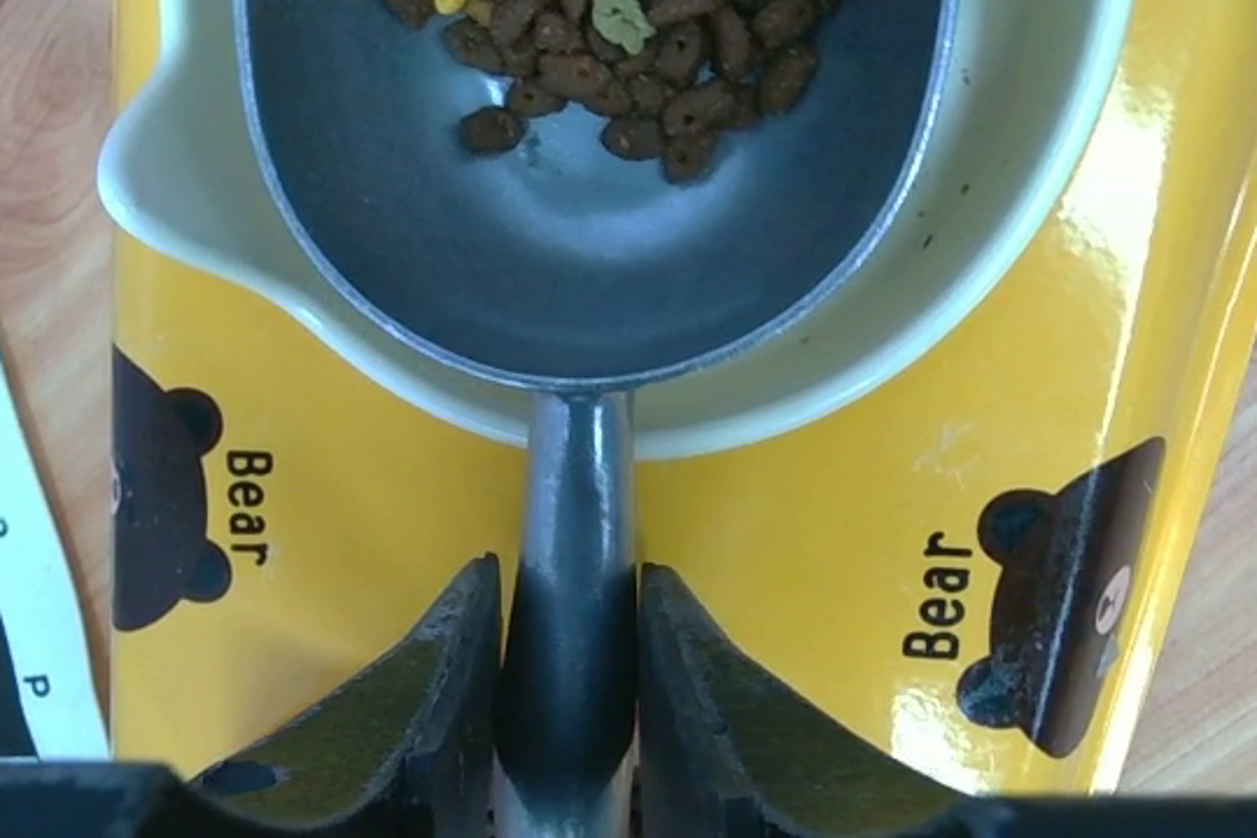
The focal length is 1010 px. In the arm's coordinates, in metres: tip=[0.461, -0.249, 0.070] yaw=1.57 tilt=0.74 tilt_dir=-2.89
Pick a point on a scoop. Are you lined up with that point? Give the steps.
Scoop: pixel (579, 278)
Spot straight below the gripper: (570, 583)
Error right in the image ≈ 0.004 m
Error up in the image ≈ 0.044 m
Image right, in the arm's axes = (cos(yaw), sin(yaw)) = (cos(1.57), sin(1.57)) = (0.001, 1.000)
Image up, in the arm's axes = (-sin(yaw), cos(yaw)) = (-1.000, 0.001)
Move = error right · image right + error up · image up = 0.004 · (0.001, 1.000) + 0.044 · (-1.000, 0.001) = (-0.044, 0.004) m
New position = tip + move = (0.461, -0.249) + (-0.044, 0.004) = (0.417, -0.245) m
Length of the move = √((-0.044)² + 0.004²) = 0.044 m
Lined up (within 0.02 m)? 0.044 ≥ 0.02, so no
